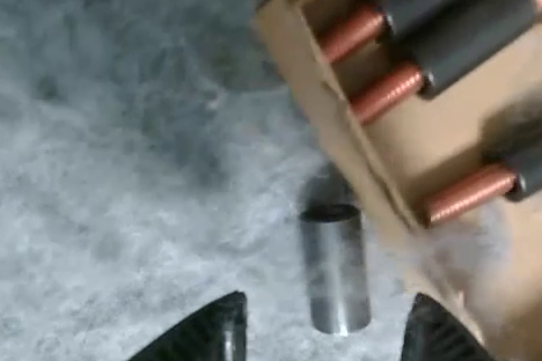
Q: Quick question, how long is the loose grey sleeve? A rough figure will do.
A: about 4 centimeters
Q: 0.77 centimeters: is the loose grey sleeve wider than that? True or false?
A: true
